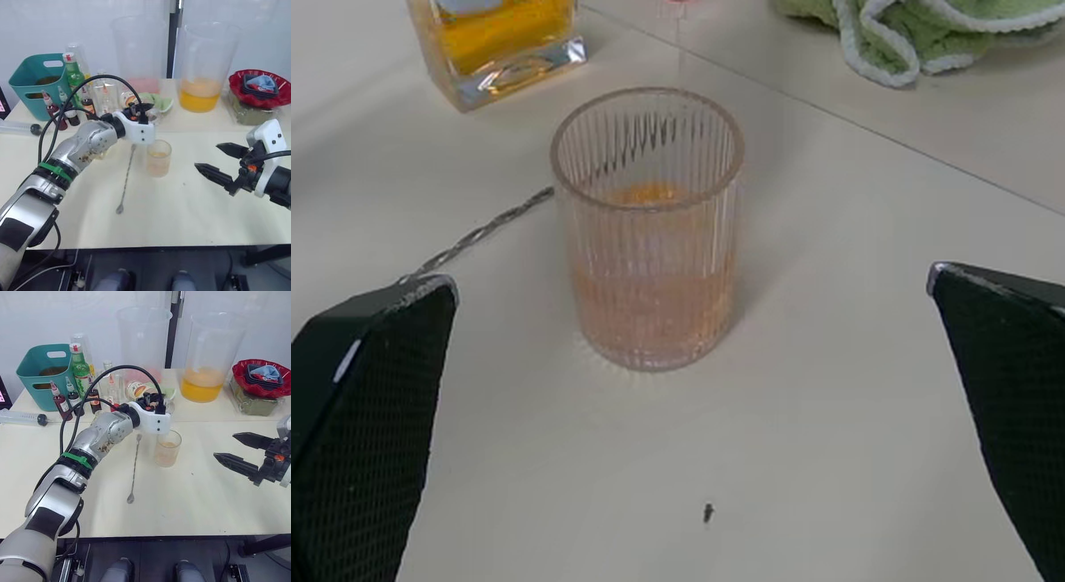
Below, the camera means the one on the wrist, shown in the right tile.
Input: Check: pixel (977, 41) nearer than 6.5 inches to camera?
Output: no
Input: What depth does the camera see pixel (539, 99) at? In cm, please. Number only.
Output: 40.8
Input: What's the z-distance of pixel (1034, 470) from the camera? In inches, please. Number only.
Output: 3.3
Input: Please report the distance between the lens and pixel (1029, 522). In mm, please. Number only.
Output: 86
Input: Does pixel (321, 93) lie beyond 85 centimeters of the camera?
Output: no
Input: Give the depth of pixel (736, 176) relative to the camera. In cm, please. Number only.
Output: 22.7
